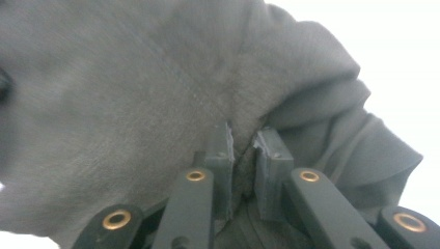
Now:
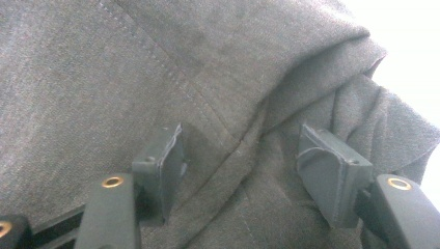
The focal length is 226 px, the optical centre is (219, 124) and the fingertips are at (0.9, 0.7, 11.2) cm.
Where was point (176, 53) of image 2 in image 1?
[200, 77]
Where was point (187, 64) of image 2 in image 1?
[209, 86]
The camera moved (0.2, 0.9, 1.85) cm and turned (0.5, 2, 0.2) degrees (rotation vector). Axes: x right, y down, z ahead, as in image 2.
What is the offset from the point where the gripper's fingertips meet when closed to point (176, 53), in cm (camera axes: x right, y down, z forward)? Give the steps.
Match in image 1: (200, 77)
Lens distortion: small
Without the rotation = (200, 77) rotated by (-0.5, -2, -0.2) degrees = (192, 79)
Shift in y = 79 - 53 = 26 px
Pixels from centre = 79 - 124 = -45 px
Depth = (focal length · move down - pixels from centre · move ahead) / shift = (226 · 0.9 - (-45) · 1.85) / 26 = (203.4 - (-83.25)) / 26 = 286.65 / 26 = 11.0 cm
Right of the camera = (x - centre x) · depth / focal length = (176 - 219) · 11.0 / 226 = -2.1 cm
Down from the camera = (y - centre y) · depth / focal length = (53 - 124) · 11.0 / 226 = -3.5 cm
From the fingertips = (right, down, depth) - fingertips = (-2.1, -3.5, 11.0) - (0.9, 0.7, 11.2) = (-3.0, -4.2, -0.2) cm
Between the fingers? no
